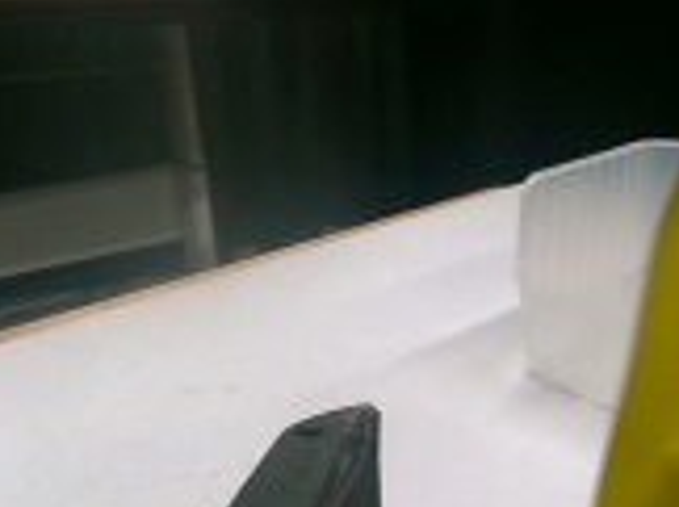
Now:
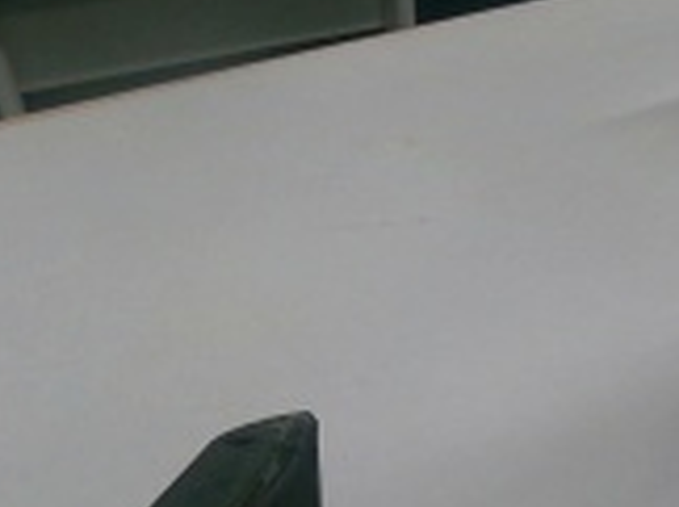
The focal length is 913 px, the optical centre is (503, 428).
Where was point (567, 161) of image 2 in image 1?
[380, 394]
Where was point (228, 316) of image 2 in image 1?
out of view
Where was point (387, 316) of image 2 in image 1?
out of view
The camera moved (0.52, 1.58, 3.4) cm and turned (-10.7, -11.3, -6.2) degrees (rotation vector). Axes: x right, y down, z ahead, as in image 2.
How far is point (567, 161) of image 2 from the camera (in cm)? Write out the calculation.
Same point in image 1: (380, 394)
Lens distortion: small
With the camera's turn undone = (380, 394) rotated by (10.7, 11.3, 6.2) degrees = (574, 217)
Shift in y = 217 - 161 = 56 px
Pixels from centre = 217 - 428 = -211 px
Depth = (focal length · move down - pixels from centre · move ahead) / shift = (913 · 1.58 - (-211) · 3.4) / 56 = (1442.54 - (-717.4)) / 56 = 2159.94 / 56 = 38.6 cm
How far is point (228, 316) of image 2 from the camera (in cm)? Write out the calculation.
Same point in image 1: out of view, so can't triangulate
Depth ≈ 29.4 cm
